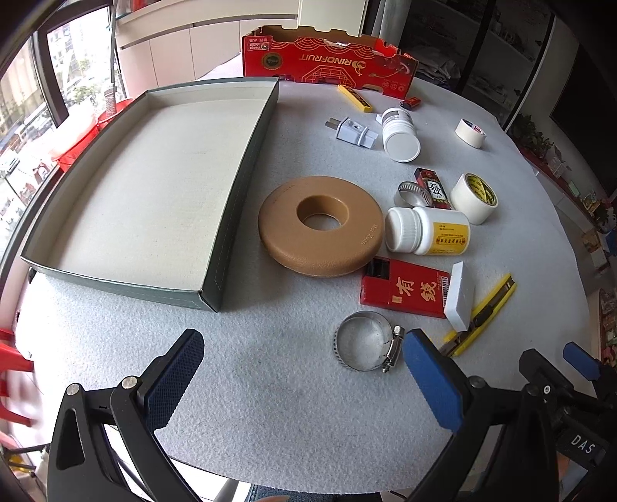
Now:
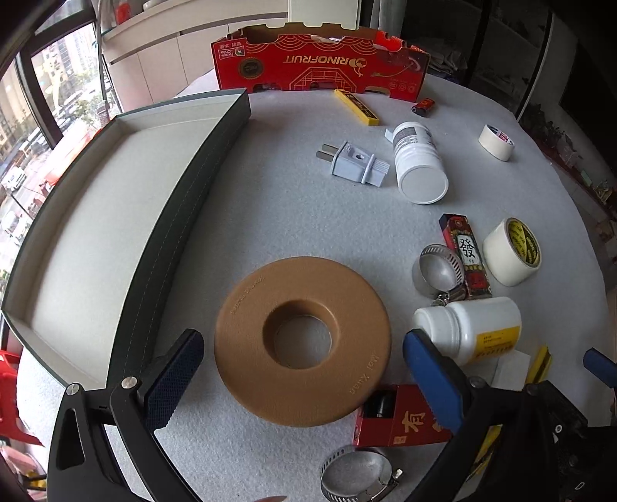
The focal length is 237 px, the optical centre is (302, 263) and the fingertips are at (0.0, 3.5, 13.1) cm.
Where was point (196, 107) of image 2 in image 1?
[236, 89]
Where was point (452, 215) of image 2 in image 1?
[424, 169]
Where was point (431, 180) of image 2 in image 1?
[407, 143]
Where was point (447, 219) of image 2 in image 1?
[420, 171]
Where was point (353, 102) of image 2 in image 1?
[352, 94]
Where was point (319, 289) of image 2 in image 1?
[334, 191]
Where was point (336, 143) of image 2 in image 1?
[339, 118]
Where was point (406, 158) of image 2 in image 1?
[389, 128]
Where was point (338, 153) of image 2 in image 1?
[341, 123]
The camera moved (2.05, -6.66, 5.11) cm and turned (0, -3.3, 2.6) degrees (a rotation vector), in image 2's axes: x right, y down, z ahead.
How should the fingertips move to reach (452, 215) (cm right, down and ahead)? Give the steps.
In image 1: (424, 169)
Lens distortion: too large to triangulate
Depth ~ 14.9 cm
Right of the camera ~ 11.2 cm
Down from the camera ~ -3.6 cm
Offset = (right, down, depth) - fingertips = (11.2, -3.6, 14.9) - (0.0, 3.5, 13.1) = (11.2, -7.1, 1.8) cm
Is that point where the fingertips would close? no
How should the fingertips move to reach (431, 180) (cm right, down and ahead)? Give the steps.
In image 1: (407, 143)
Lens distortion: too large to triangulate
Depth ~ 14.2 cm
Right of the camera ~ 9.1 cm
Down from the camera ~ -5.9 cm
Offset = (right, down, depth) - fingertips = (9.1, -5.9, 14.2) - (0.0, 3.5, 13.1) = (9.1, -9.4, 1.1) cm
Is that point where the fingertips would close? no
